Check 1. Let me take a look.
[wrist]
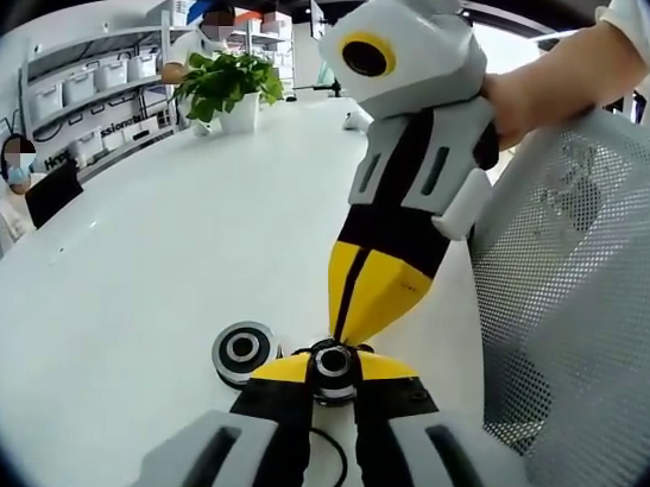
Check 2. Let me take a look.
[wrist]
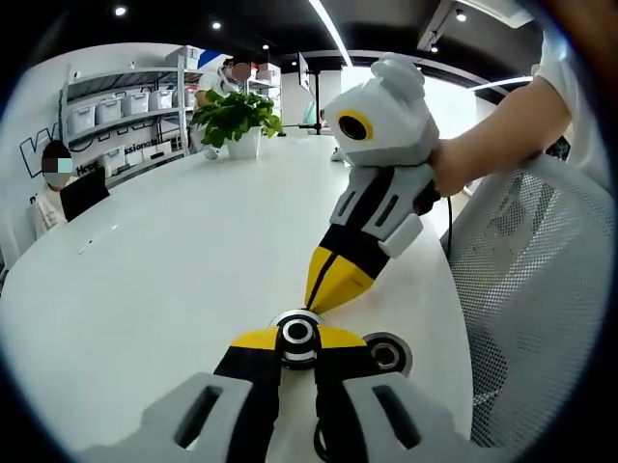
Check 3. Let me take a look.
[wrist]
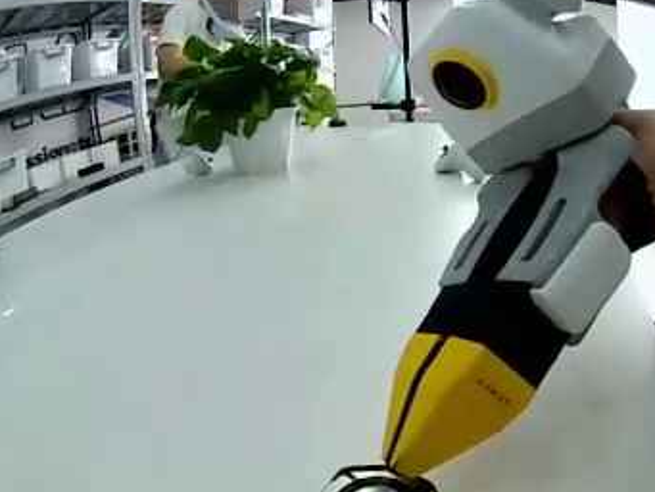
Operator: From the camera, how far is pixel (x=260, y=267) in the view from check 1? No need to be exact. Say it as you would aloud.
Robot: Two hundred fifteen millimetres.
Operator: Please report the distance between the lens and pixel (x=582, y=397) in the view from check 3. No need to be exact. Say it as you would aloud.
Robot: One hundred sixty-four millimetres.
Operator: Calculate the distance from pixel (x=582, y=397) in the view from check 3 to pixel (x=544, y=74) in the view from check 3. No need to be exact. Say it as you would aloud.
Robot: One hundred fifty-five millimetres.
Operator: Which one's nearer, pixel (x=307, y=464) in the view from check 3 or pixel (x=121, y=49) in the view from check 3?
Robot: Pixel (x=307, y=464) in the view from check 3.
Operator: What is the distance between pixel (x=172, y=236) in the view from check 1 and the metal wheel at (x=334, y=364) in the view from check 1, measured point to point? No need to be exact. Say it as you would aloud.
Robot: Two hundred forty-three millimetres.
